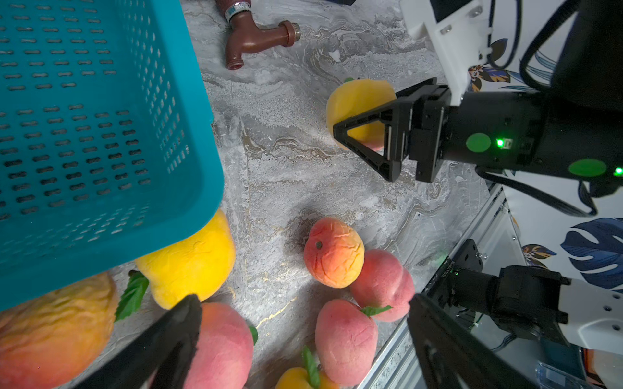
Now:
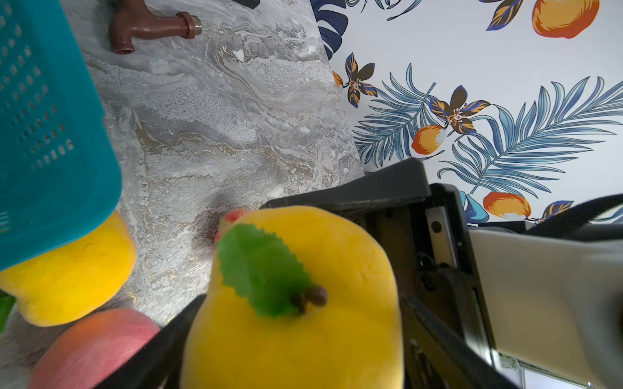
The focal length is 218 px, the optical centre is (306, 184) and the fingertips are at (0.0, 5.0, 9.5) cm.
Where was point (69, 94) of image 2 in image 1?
[188, 102]
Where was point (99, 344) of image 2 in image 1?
[201, 337]
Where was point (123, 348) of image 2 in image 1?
[219, 347]
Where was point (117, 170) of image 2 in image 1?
[221, 174]
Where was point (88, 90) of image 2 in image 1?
[203, 97]
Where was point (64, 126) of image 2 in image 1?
[184, 132]
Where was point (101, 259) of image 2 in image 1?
[206, 257]
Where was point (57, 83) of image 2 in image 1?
[180, 94]
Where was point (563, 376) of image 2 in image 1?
out of view
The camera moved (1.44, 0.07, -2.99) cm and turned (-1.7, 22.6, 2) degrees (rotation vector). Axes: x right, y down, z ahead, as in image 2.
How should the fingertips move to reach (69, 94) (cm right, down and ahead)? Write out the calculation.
In image 1: (188, 102)
Lens distortion: small
Without the rotation = (188, 102) rotated by (1.7, -22.6, -2) degrees = (28, 67)
Shift in x = 28 - 69 = -41 px
Pixels from centre = 28 - 306 = -278 px
Depth = (focal length * move right - pixels from centre * move ahead) / shift = (218 * 1.44 - (-278) * (-2.99)) / (-41) = (313.92 - 831.22) / (-41) = -517.3 / (-41) = 12.6 cm
Right of the camera ~ -13.8 cm
Down from the camera ~ -4.9 cm
From the fingertips = (right, down, depth) - fingertips = (-13.8, -4.9, 12.6) - (0.0, 5.0, 9.5) = (-13.8, -9.9, 3.1) cm
Between the fingers? no
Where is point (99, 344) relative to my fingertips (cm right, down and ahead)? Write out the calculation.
In image 1: (201, 337)
Lens distortion: small
Without the rotation = (201, 337) rotated by (1.7, -22.6, -2) degrees = (75, 383)
Shift in y = 383 - 344 = 39 px
Pixels from centre = 383 - 184 = 199 px
Depth = (focal length * move down - pixels from centre * move ahead) / shift = (218 * 0.07 - 199 * (-2.99)) / 39 = (15.26 - (-595.01)) / 39 = 610.27 / 39 = 15.6 cm
Right of the camera ~ -14.8 cm
Down from the camera ~ 10.8 cm
From the fingertips = (right, down, depth) - fingertips = (-14.8, 10.8, 15.6) - (0.0, 5.0, 9.5) = (-14.8, 5.8, 6.1) cm
Between the fingers? no
